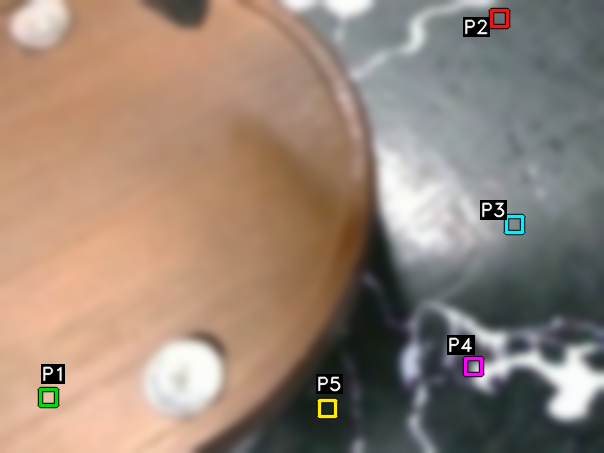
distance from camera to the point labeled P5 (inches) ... 6.7
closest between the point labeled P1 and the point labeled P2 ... point labeled P1
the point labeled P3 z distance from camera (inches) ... 7.0
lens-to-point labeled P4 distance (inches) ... 6.6
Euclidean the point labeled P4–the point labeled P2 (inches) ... 3.1
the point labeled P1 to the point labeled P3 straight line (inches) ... 3.4
